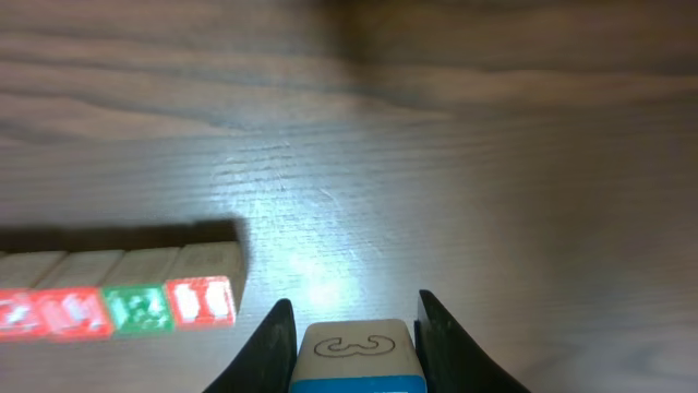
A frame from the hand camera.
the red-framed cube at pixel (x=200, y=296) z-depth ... 17.1cm
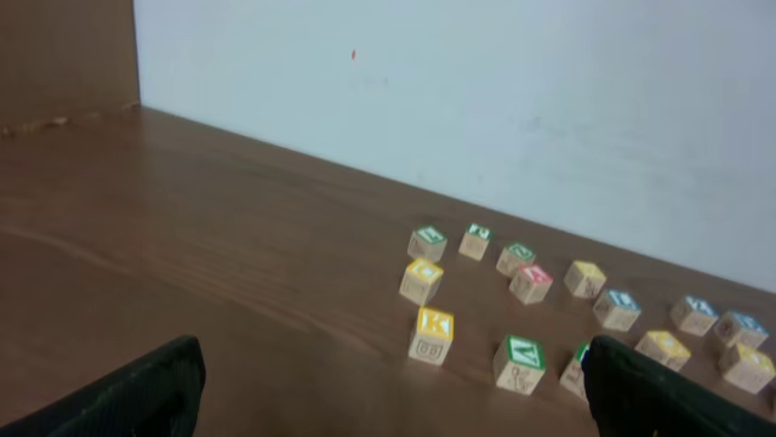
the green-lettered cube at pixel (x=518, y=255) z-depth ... 45.5cm
